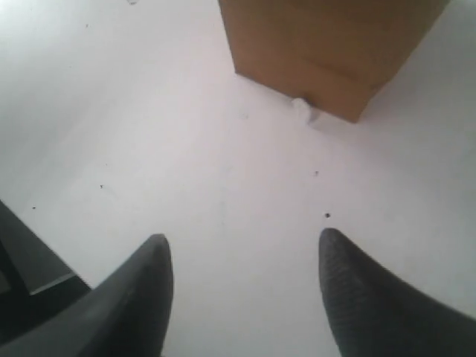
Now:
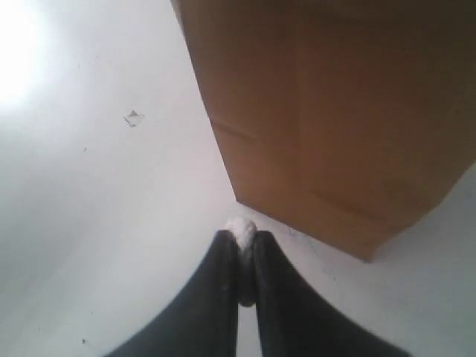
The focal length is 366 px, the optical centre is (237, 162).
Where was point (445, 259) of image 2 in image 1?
[427, 119]
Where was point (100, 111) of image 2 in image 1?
out of view
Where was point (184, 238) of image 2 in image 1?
[187, 107]
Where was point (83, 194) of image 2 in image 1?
[88, 69]
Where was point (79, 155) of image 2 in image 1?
[80, 32]
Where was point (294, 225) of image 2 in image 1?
[290, 92]
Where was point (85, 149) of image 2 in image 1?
[85, 26]
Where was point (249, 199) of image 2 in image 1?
[248, 68]
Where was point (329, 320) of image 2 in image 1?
on the gripper
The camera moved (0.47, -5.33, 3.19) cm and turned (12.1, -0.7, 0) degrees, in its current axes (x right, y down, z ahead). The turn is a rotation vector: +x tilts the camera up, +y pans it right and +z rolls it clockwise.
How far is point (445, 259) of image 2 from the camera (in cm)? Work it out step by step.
In image 1: (427, 119)
Lens distortion: small
With the camera's turn undone = (427, 119) rotated by (-12.1, 0.7, 0) degrees = (432, 197)
Shift in y = 197 − 259 = -62 px
Pixels from centre = 197 − 162 = 35 px
Depth = (focal length × move down − pixels from centre × move ahead) / shift = (366 × (-5.33) − 35 × 3.19) / (-62) = (-1950.78 − 111.65) / (-62) = -2062.43 / (-62) = 33.3 cm
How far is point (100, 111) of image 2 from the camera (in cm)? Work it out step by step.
In image 1: out of view, so can't triangulate
Estimated depth ≈ 49.8 cm
